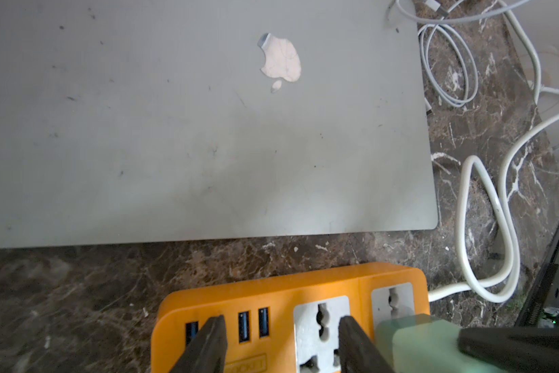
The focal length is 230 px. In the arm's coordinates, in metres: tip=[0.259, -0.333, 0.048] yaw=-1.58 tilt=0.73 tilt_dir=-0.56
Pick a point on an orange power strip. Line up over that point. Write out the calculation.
Orange power strip: at (273, 289)
Going straight down, the gripper lands at: (267, 318)
Error right in the picture ≈ 0.006 m
Error up in the picture ≈ 0.011 m
Picture right, in the arm's axes = (cos(yaw), sin(yaw)) = (cos(-1.58), sin(-1.58)) = (-0.009, -1.000)
Picture up, in the arm's axes = (-sin(yaw), cos(yaw)) = (1.000, -0.009)
Move = error right × picture right + error up × picture up = 0.006 × (-0.009, -1.000) + 0.011 × (1.000, -0.009) = (0.011, -0.006) m
Goal = tip + move = (0.259, -0.333) + (0.011, -0.006) = (0.270, -0.339) m
Length of the move = √(0.011² + (-0.006)²) = 0.013 m
Lined up before moving (within 0.02 m)? 0.013 < 0.02, so yes
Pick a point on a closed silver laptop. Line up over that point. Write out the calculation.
Closed silver laptop: at (168, 120)
Going straight down, the gripper lands at: (267, 318)
Error right in the picture ≈ -0.047 m
Error up in the picture ≈ 0.091 m
Picture right, in the arm's axes = (cos(yaw), sin(yaw)) = (cos(-1.58), sin(-1.58)) = (-0.009, -1.000)
Picture up, in the arm's axes = (-sin(yaw), cos(yaw)) = (1.000, -0.009)
Move = error right × picture right + error up × picture up = -0.047 × (-0.009, -1.000) + 0.091 × (1.000, -0.009) = (0.091, 0.046) m
Goal = tip + move = (0.259, -0.333) + (0.091, 0.046) = (0.350, -0.287) m
Length of the move = √(0.091² + 0.046²) = 0.102 m
Lined up before moving (within 0.02 m)? 0.102 ≥ 0.02, so no
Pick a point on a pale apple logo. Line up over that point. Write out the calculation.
Pale apple logo: at (282, 61)
Going straight down, the gripper lands at: (267, 318)
Error right in the picture ≈ 0.018 m
Error up in the picture ≈ 0.141 m
Picture right, in the arm's axes = (cos(yaw), sin(yaw)) = (cos(-1.58), sin(-1.58)) = (-0.009, -1.000)
Picture up, in the arm's axes = (-sin(yaw), cos(yaw)) = (1.000, -0.009)
Move = error right × picture right + error up × picture up = 0.018 × (-0.009, -1.000) + 0.141 × (1.000, -0.009) = (0.141, -0.019) m
Goal = tip + move = (0.259, -0.333) + (0.141, -0.019) = (0.400, -0.352) m
Length of the move = √(0.141² + (-0.019)²) = 0.142 m
Lined up before moving (within 0.02 m)? 0.142 ≥ 0.02, so no
